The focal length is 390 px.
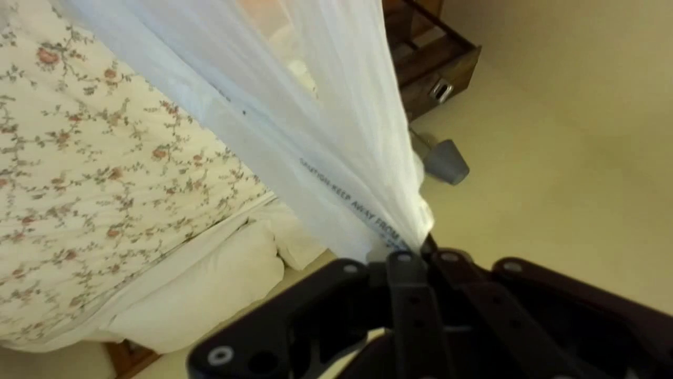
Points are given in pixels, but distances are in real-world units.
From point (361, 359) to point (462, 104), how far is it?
8.335 feet

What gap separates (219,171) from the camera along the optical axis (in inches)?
49.24

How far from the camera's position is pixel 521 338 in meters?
0.083

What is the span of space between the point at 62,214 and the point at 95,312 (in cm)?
50.4

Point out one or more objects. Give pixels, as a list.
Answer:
- translucent white plastic bag (336, 137)

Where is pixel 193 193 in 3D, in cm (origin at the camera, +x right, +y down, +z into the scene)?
(-47.4, 0.8, 125.5)

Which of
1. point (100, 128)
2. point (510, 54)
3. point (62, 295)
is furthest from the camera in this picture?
point (510, 54)

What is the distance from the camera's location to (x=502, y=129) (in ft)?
7.421

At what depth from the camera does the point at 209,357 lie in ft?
0.276

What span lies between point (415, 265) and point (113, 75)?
2.973 ft

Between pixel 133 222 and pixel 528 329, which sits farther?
pixel 133 222

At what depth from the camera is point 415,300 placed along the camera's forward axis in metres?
0.097

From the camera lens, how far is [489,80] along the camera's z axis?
2.520m

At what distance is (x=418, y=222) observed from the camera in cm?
14.0

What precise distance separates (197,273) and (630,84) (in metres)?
2.131

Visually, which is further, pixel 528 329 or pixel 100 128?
pixel 100 128

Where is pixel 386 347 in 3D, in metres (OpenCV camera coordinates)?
(0.011, 0.036, 0.090)

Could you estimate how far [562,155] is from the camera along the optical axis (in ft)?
6.835
